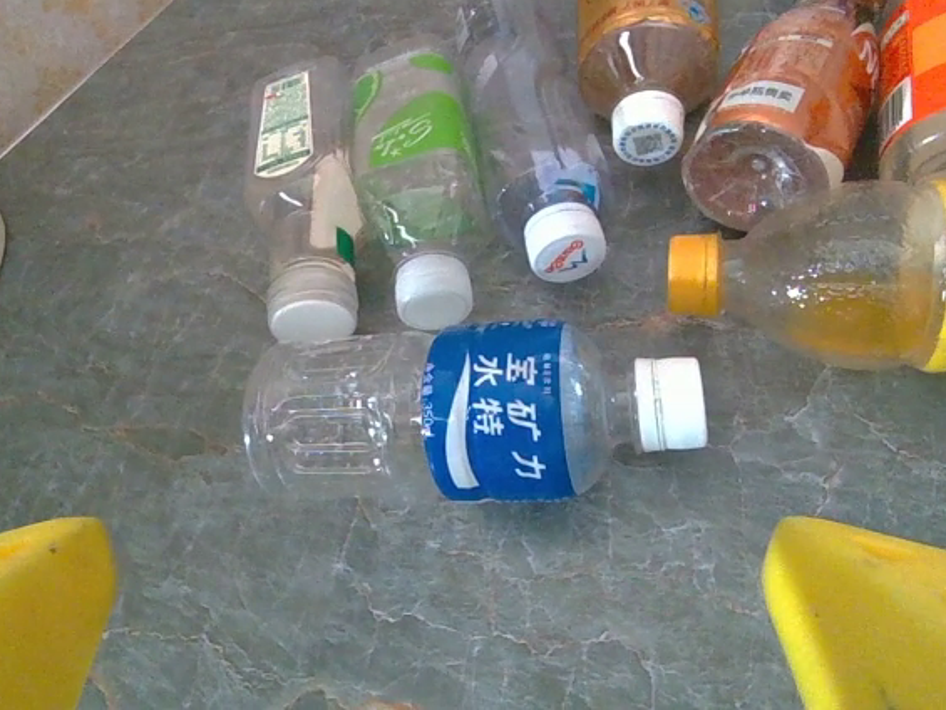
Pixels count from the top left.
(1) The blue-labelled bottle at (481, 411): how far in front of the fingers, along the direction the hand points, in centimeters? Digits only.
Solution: 10.3
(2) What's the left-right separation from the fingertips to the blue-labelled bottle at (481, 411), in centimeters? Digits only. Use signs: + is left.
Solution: -1.4
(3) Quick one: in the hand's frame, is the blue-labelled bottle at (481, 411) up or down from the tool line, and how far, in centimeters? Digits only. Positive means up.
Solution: -4.9
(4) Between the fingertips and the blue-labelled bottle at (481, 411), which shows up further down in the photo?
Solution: the fingertips
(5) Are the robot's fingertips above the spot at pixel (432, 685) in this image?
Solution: yes
